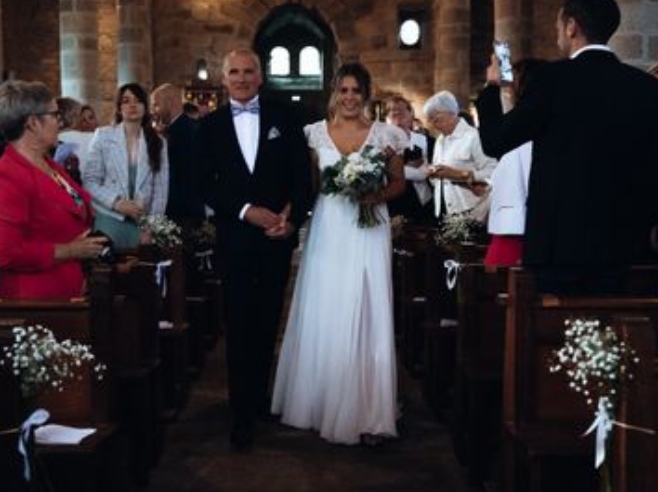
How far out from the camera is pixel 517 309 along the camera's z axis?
259 centimetres

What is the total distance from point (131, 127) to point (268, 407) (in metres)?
2.02

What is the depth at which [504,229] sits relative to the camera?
3941 millimetres

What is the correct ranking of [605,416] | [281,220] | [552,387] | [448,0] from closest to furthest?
[605,416] → [552,387] → [281,220] → [448,0]

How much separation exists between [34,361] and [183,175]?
2.88 m

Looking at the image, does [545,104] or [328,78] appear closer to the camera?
[545,104]

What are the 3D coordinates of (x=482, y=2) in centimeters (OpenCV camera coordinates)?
(383, -609, 2083)

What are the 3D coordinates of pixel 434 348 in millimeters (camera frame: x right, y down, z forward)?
(554, 538, 4476)

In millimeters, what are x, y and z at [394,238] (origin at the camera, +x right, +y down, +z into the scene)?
(506, -60, 6469)

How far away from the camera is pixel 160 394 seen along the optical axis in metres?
3.70

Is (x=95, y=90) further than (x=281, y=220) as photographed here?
Yes

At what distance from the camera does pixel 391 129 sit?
405 centimetres

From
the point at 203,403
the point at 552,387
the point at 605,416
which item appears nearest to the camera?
the point at 605,416

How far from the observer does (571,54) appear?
9.27 feet

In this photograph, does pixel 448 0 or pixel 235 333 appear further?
pixel 448 0

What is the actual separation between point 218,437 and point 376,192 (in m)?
1.37

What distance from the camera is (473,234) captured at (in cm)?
480

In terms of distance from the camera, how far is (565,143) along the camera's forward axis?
272cm

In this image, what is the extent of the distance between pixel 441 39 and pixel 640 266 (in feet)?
42.4

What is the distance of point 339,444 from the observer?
12.6ft

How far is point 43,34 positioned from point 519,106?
1883cm

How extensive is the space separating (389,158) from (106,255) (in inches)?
53.5

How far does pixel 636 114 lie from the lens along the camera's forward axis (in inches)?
107
